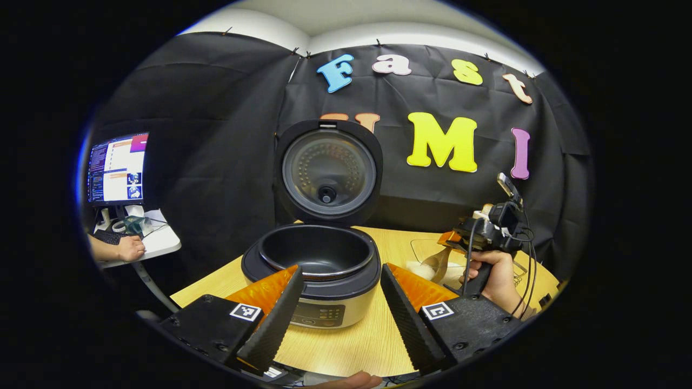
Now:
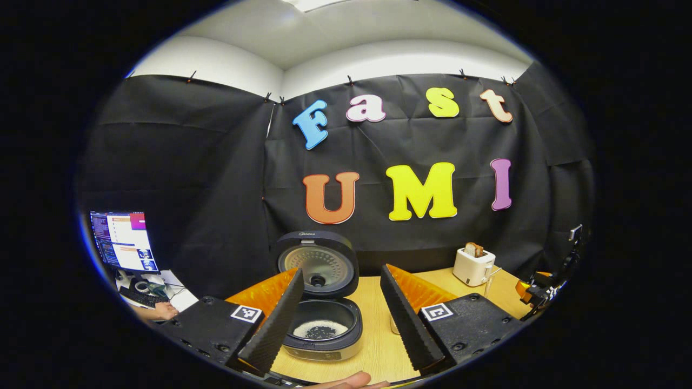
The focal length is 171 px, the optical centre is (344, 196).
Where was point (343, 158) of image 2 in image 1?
[364, 101]
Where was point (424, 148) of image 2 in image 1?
[448, 103]
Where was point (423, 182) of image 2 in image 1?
[444, 132]
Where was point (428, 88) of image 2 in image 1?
[454, 58]
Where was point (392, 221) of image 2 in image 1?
[410, 166]
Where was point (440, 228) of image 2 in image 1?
[459, 182]
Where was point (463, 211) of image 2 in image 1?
[483, 169]
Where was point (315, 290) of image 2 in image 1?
[320, 211]
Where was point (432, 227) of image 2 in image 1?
[450, 180]
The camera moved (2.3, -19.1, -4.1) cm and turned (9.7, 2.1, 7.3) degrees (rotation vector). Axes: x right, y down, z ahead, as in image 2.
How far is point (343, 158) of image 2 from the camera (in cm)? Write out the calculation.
Same point in image 1: (364, 101)
Lens distortion: too large to triangulate
Depth by eye ≈ 85.2 cm
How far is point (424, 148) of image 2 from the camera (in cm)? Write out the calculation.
Same point in image 1: (448, 103)
Lens distortion: too large to triangulate
Depth by eye ≈ 71.3 cm
